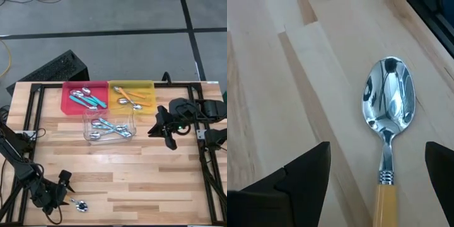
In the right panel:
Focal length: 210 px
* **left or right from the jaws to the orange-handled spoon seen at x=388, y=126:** right
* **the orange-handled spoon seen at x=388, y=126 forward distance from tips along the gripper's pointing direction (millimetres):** 37
